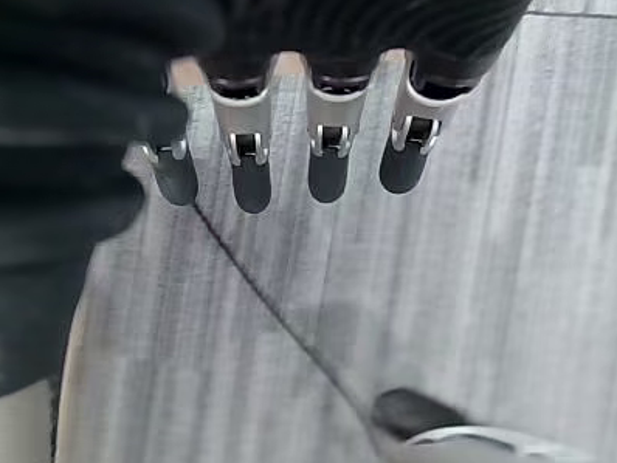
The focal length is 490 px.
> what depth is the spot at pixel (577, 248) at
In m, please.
about 0.595 m
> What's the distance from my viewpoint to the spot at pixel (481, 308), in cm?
about 59.1 cm
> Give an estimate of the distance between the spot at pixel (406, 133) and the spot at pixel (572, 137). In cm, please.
about 52.3 cm
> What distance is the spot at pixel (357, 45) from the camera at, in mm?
about 84 mm
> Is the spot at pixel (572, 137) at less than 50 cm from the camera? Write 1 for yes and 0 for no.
0
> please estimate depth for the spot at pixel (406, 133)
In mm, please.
about 166 mm
